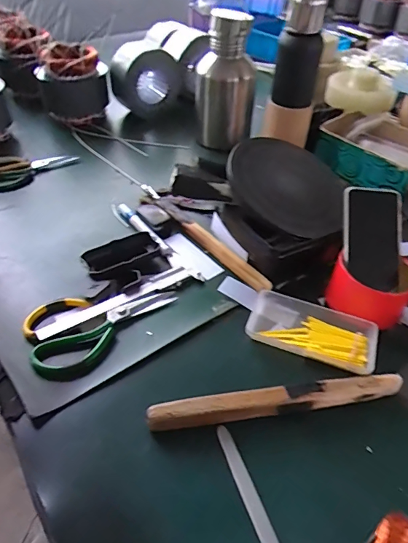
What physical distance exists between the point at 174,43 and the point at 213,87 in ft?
0.996

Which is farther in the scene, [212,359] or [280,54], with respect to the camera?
[280,54]

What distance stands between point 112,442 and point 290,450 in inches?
7.25

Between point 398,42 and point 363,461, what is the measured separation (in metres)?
1.324

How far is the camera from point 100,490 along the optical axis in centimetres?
39.4

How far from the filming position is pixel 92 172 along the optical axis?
0.826 metres

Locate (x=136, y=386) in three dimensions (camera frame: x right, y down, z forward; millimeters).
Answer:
(-77, 132, 463)

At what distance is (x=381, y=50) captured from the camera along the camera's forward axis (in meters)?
1.295

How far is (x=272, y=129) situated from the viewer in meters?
0.763

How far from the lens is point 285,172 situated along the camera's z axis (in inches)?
24.72

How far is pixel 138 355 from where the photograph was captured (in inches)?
19.31

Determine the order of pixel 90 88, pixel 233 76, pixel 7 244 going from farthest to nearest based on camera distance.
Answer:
pixel 90 88, pixel 233 76, pixel 7 244

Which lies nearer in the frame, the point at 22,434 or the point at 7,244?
the point at 22,434

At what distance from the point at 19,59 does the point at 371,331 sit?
3.424ft

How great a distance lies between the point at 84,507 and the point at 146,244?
35.3 cm

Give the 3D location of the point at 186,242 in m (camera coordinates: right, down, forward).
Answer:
(-0.029, -0.046, 0.657)

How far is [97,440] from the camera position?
0.419 m

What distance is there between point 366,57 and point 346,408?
1.124m

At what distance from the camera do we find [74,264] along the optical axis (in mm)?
620

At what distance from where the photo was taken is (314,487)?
15.72 inches

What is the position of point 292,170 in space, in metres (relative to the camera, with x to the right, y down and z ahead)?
(0.138, -0.157, 0.634)

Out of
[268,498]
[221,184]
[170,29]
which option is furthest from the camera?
[170,29]
